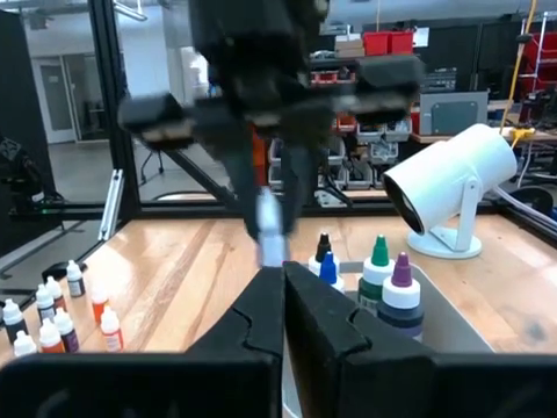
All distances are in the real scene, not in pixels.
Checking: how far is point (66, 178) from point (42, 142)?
About 30.0 inches.
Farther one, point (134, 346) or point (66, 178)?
Point (66, 178).
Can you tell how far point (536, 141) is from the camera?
About 86.1 inches.
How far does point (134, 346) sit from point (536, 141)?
About 96.1 inches.
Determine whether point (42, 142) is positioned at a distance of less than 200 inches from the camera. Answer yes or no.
Yes.
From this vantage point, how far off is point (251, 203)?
About 8.8 inches.
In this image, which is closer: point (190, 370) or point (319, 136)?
Point (190, 370).
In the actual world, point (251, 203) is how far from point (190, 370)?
About 7.5 inches.
